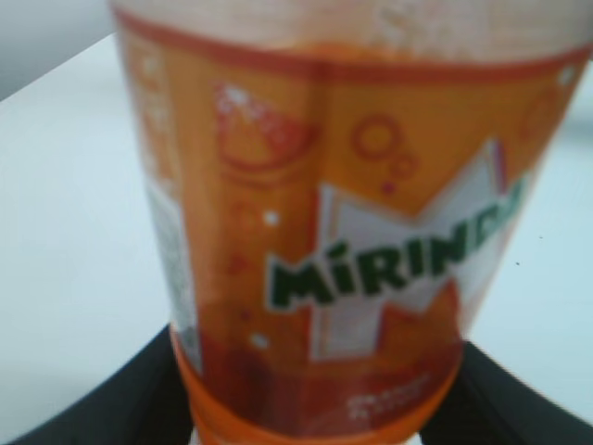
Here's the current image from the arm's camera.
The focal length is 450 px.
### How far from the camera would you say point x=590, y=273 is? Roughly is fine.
258 mm

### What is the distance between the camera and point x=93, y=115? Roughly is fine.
376 mm

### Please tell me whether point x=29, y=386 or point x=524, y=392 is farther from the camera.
Point x=29, y=386

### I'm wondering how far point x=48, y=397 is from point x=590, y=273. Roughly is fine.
273 mm

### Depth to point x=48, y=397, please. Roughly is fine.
169 mm

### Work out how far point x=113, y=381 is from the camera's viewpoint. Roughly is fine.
84 mm

